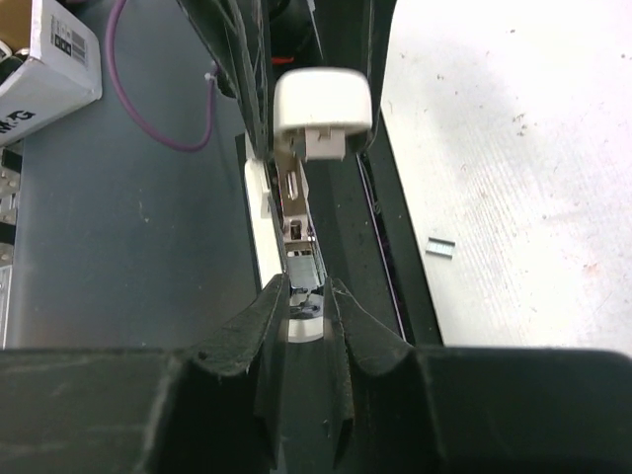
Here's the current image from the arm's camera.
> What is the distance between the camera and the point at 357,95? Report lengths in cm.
11.1
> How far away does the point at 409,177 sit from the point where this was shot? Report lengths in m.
0.376
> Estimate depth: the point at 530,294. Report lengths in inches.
12.3
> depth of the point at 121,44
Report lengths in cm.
59.4
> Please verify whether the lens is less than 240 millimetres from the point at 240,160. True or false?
False.
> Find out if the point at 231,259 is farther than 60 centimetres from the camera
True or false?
False.
